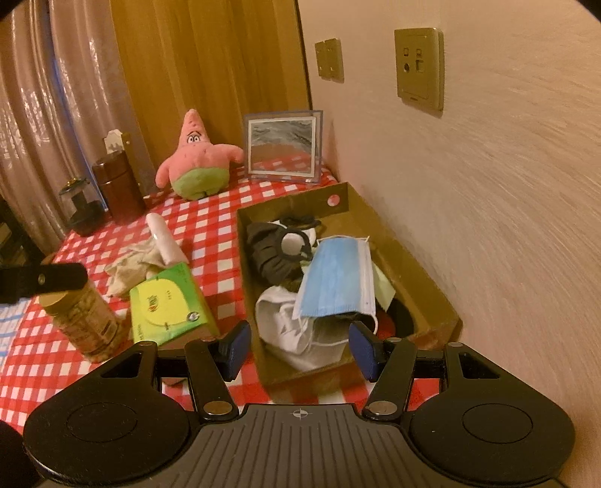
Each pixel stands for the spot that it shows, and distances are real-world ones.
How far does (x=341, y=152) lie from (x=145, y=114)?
1.823 ft

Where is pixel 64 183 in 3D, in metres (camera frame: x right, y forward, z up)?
(-1.585, 1.332, 0.513)

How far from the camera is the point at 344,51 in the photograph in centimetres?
37.9

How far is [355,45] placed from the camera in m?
0.33

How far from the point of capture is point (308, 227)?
481mm

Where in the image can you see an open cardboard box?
[420, 270]

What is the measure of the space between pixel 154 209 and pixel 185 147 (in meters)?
0.20

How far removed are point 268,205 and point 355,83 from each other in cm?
26.1

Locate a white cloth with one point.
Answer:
[289, 326]

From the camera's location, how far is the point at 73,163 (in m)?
1.25

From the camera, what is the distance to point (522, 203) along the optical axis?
149 mm

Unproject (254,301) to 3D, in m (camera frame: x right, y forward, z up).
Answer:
(-0.060, 0.360, -0.055)

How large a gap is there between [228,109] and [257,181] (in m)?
0.23

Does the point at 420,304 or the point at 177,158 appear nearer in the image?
the point at 420,304

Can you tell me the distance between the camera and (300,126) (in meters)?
0.59

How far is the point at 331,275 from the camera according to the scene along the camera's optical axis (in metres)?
0.34

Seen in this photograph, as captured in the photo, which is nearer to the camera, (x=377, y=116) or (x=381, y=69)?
(x=381, y=69)

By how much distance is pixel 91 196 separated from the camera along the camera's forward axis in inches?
25.57

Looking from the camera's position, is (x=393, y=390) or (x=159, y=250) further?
(x=159, y=250)

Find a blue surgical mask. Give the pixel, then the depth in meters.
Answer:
[334,277], 0.335 meters
